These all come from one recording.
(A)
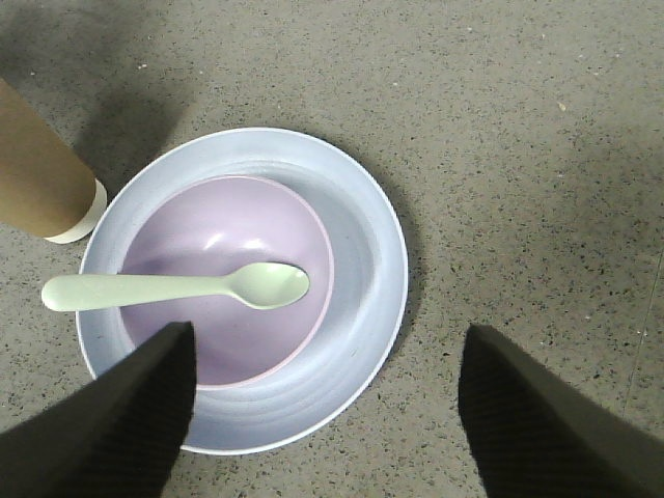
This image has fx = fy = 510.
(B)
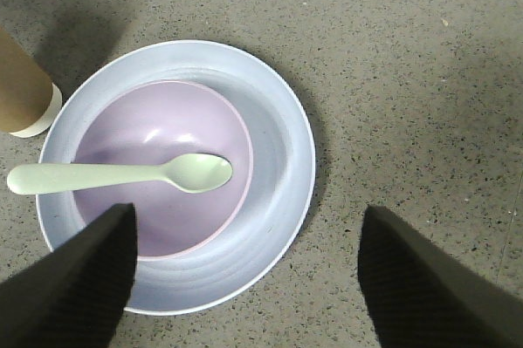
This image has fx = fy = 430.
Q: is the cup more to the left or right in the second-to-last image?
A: left
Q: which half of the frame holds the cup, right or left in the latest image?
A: left
